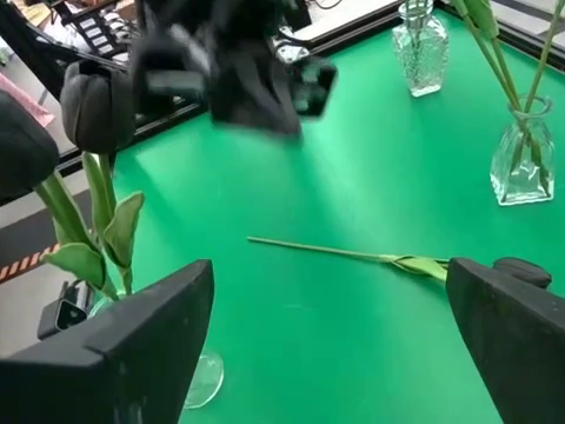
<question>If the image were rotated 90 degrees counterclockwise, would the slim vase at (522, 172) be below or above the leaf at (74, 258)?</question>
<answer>above</answer>
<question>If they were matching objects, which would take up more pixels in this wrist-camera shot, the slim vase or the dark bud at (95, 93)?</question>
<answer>the dark bud</answer>
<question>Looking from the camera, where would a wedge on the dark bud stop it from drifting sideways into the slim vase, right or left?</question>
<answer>right</answer>
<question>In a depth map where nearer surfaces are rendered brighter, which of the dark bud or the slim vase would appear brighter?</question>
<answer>the dark bud</answer>
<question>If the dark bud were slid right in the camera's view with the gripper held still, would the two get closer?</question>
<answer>yes</answer>
